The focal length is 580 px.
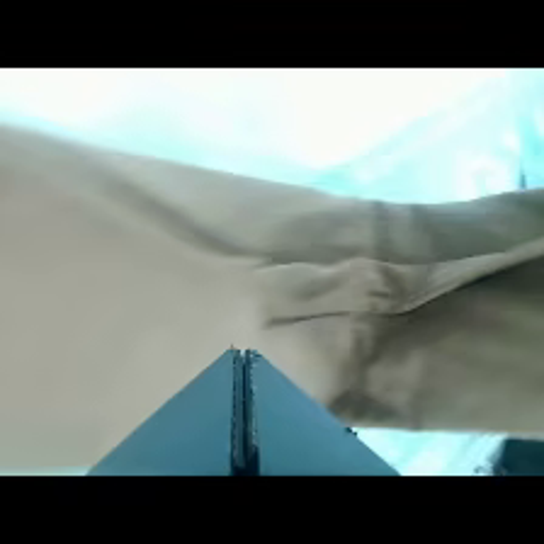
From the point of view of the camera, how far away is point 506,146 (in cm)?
54.7

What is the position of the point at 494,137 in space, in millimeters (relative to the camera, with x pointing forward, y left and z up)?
(530, -219, 131)

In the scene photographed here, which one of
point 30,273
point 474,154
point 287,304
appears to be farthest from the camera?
point 474,154

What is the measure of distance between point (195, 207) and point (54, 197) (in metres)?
0.080

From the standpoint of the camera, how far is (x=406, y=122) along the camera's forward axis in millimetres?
444

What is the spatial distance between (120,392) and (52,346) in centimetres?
4.7

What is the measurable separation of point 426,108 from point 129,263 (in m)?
0.283

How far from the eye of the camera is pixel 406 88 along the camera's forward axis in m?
0.439

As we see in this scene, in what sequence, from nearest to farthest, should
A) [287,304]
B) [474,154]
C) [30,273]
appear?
[30,273] → [287,304] → [474,154]

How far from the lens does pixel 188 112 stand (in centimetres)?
31.6

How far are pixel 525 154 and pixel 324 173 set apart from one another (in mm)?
291

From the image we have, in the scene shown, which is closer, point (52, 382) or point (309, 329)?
point (52, 382)

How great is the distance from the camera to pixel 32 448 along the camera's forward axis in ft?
0.924

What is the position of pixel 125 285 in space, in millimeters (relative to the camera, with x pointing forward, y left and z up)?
(302, 67, -2)

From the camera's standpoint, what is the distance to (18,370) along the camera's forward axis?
0.271 metres

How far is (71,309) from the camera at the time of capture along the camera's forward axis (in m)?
0.285

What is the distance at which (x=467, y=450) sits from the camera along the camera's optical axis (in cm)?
55.7

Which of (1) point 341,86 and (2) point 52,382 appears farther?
(1) point 341,86

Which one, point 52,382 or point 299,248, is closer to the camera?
point 52,382

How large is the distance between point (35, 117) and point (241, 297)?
154 millimetres

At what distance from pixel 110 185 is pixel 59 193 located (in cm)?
2.7

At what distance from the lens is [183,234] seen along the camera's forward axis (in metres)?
0.323

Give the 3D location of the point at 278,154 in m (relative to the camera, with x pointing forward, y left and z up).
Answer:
(0.361, -0.015, 0.079)
